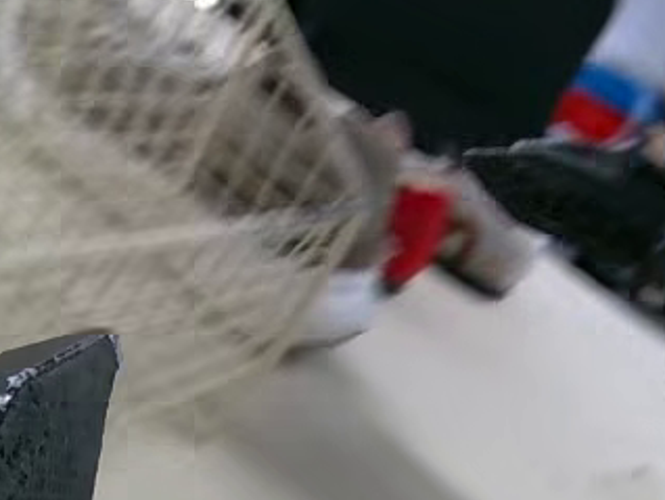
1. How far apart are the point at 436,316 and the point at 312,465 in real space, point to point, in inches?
7.5 in
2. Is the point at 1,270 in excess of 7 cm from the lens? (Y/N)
Y
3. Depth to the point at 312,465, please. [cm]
32.1 cm
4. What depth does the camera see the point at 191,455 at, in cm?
29.2 cm
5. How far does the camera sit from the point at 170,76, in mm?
326 mm
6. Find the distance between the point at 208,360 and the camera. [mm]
301 mm
